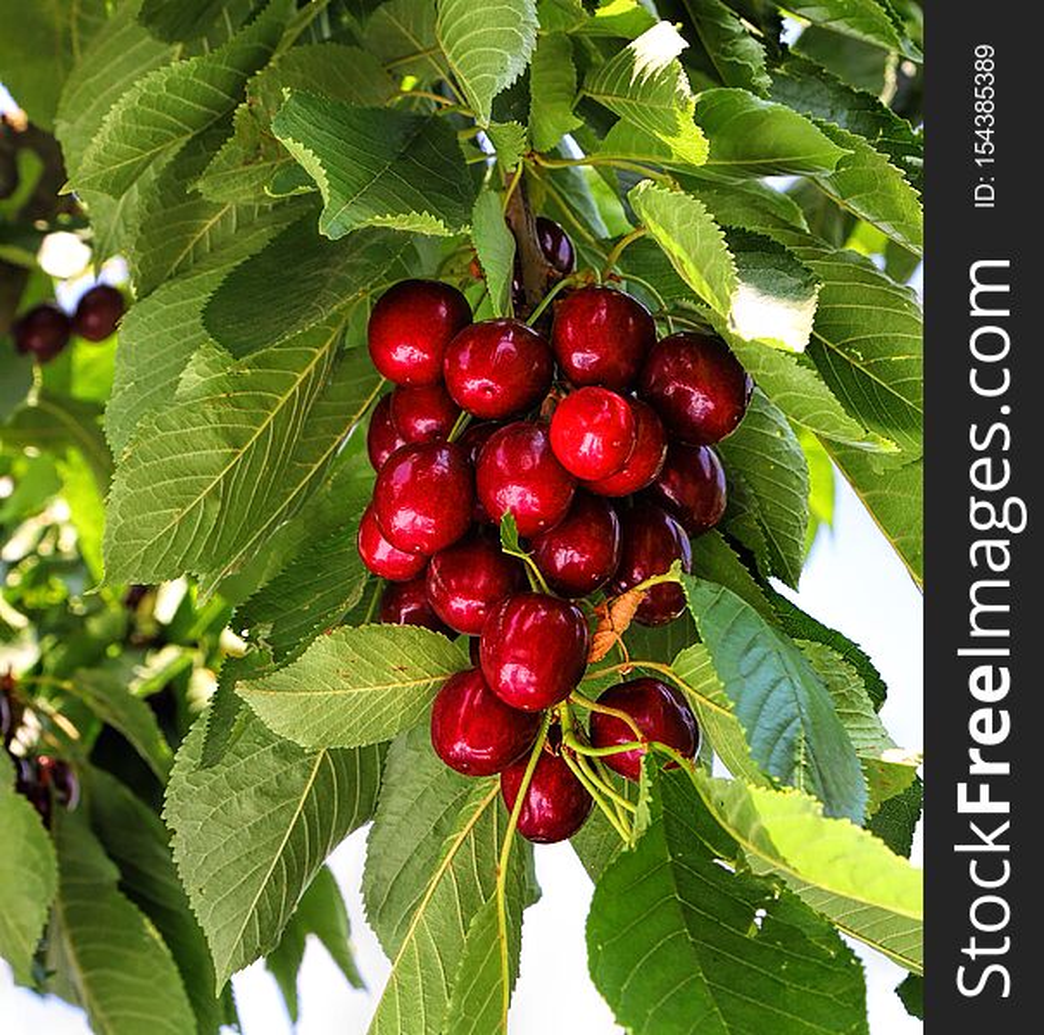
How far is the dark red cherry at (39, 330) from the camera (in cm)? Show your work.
Edges: (12, 333), (73, 333)
Physical span: about 5.2 cm
Span in the image = 73 - 12 = 61 px
Focal length: about 1410 px
Distance from the camera = focal length * physical span / span in the image = 1410 * 5.2 / 61 = 120.2 cm
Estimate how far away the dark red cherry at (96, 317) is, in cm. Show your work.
Edges: (113, 286), (85, 341)
Physical span: about 5.4 cm
Span in the image = sqrt((113 - 85)^2 + (341 - 286)^2) = 62 px
Distance from the camera = focal length * physical span / span in the image = 1410 * 5.4 / 62 = 122.8 cm
